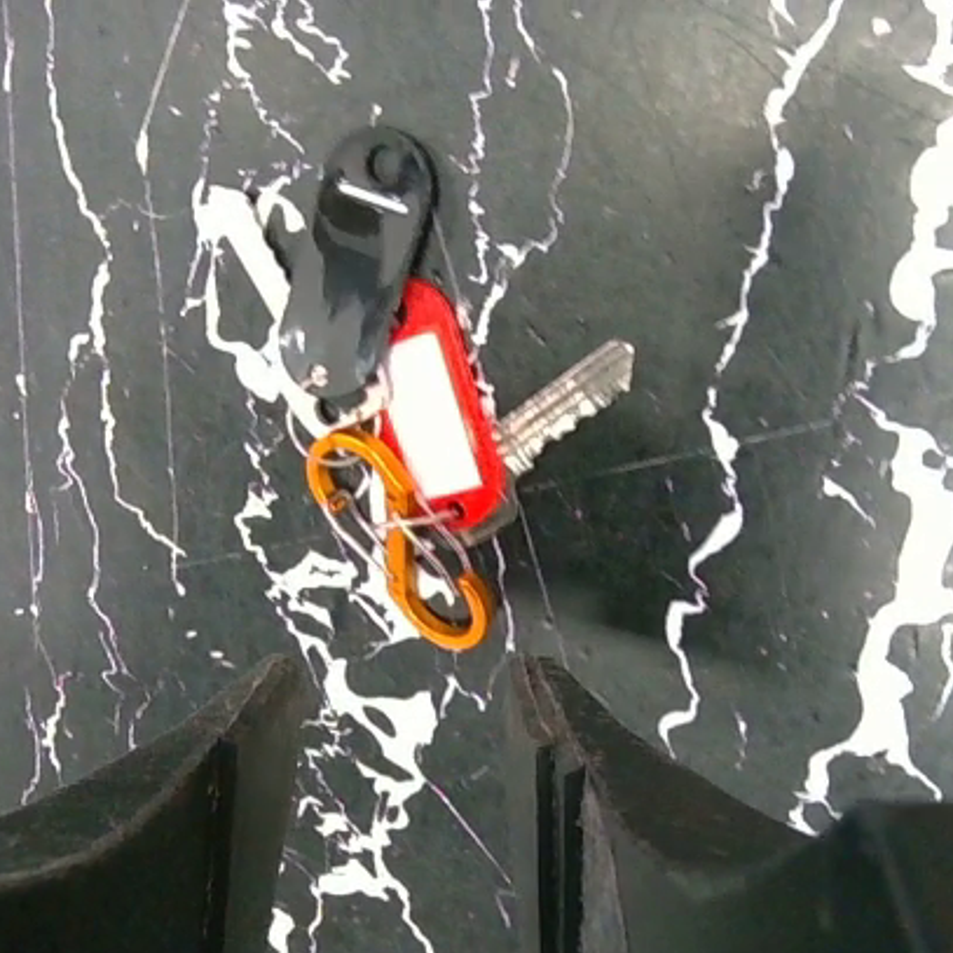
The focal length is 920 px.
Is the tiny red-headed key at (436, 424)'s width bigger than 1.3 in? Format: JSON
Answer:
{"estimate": false}
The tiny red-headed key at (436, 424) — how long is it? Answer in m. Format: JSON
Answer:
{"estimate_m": 0.043}
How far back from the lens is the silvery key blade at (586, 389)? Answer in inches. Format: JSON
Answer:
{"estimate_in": 6.5}
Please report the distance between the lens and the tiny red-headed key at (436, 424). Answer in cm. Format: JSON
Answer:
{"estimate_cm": 17.5}
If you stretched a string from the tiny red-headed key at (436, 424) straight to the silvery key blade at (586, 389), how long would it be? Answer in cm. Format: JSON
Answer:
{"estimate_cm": 2.9}
